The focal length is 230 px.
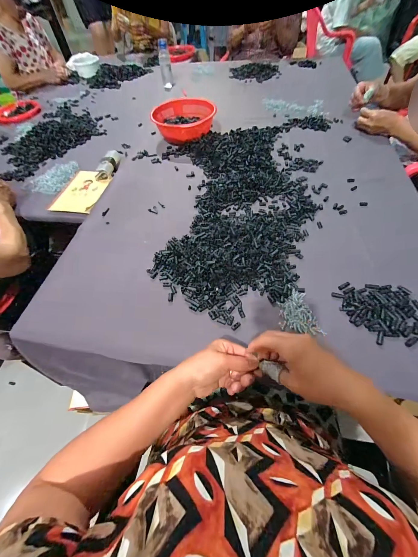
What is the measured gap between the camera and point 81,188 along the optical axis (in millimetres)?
770

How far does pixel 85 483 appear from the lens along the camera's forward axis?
0.269 m

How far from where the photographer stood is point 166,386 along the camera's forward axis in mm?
322

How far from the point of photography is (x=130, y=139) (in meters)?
0.989

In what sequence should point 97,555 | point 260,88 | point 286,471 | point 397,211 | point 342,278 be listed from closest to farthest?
point 97,555 → point 286,471 → point 342,278 → point 397,211 → point 260,88

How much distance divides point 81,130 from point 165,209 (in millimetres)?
751

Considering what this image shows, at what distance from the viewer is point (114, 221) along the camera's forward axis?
2.126 feet

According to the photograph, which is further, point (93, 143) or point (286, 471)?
point (93, 143)

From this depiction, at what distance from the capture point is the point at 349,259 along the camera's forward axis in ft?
1.802

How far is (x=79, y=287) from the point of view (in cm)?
54.6

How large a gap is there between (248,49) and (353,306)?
2.055 metres

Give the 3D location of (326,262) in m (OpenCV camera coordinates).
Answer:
(0.278, -0.037, 0.550)

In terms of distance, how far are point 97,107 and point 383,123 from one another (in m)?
1.355

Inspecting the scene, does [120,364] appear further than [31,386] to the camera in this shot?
No

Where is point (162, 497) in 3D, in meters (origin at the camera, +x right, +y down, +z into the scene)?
(-0.041, 0.192, 0.204)

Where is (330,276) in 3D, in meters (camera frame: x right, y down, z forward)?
(0.271, -0.005, 0.519)

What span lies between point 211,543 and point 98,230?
2.026 ft

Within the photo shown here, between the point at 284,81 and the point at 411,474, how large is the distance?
1.671 meters

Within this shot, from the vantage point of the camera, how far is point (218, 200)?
0.657m

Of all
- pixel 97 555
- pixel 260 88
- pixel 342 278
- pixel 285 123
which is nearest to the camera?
pixel 97 555

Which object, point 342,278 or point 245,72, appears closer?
point 342,278

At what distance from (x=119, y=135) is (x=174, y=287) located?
0.908m

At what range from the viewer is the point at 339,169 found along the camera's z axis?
0.743 meters
